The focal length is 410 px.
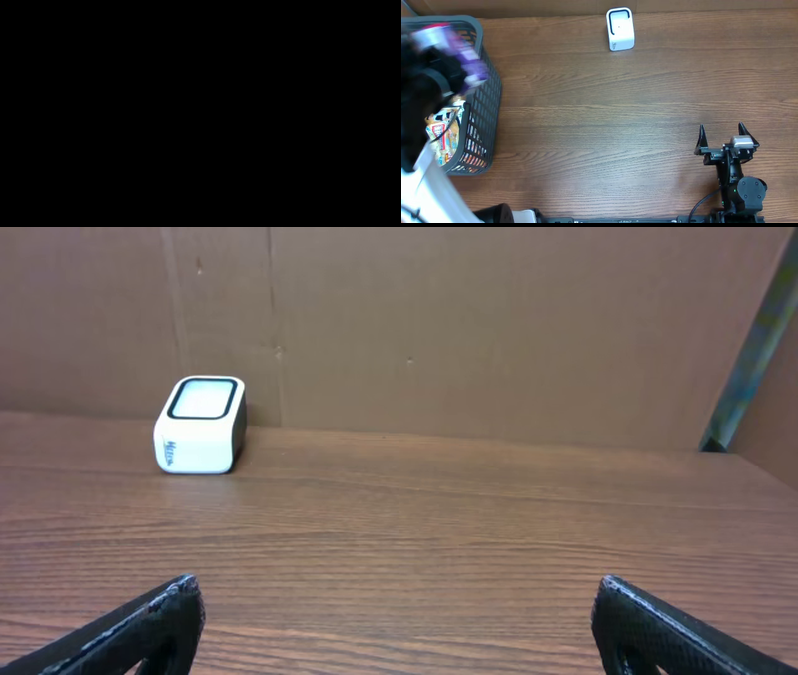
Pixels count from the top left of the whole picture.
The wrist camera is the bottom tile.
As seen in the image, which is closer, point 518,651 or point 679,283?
point 518,651

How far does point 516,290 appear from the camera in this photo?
1.840 feet

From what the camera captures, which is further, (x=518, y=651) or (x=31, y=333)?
(x=31, y=333)

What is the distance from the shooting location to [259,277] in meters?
0.557

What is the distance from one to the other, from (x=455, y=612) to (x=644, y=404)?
49.9 centimetres

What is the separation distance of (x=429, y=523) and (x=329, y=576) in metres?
0.127

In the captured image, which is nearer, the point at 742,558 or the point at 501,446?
the point at 742,558

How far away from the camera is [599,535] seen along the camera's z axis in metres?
0.439

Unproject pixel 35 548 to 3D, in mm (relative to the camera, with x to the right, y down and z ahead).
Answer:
(-324, 90, 361)

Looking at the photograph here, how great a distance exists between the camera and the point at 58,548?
36.3cm

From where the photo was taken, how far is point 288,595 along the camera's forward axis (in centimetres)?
33.3

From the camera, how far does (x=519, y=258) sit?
54.3 centimetres

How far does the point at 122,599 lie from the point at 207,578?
62 millimetres

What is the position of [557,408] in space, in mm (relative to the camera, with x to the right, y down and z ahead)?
(254, -63, 635)

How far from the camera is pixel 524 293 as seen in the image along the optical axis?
0.562 m

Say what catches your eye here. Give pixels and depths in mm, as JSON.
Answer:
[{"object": "bare wooden table", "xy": [436, 551], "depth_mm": 396}]

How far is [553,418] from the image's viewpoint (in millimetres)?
643

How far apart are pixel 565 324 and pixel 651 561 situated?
0.342 meters
